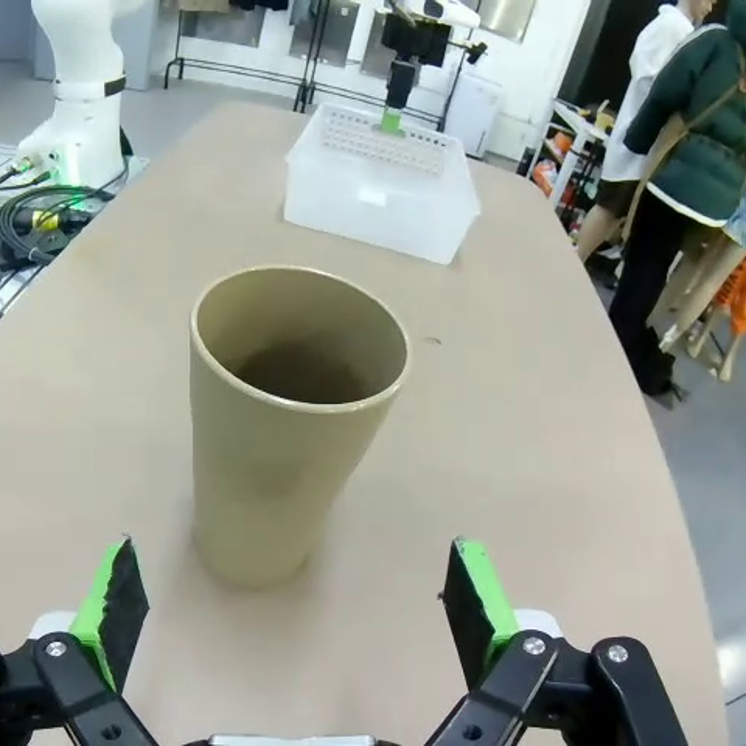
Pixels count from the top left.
- Where along the depth axis is the tan cup, counting from the camera?
[1] 18.8 centimetres
[2] 11.8 centimetres
- 1
- is the tan cup over 3.3 centimetres wide
[1] Yes
[2] No
- 1
- Which one is deeper in the image, the table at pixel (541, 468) or the white basket?
[1] the white basket
[2] the table
- 1
- Using depth, how far is the tan cup at pixel (296, 421) from the table?
[1] 29.2 centimetres
[2] 41.6 centimetres
- 1
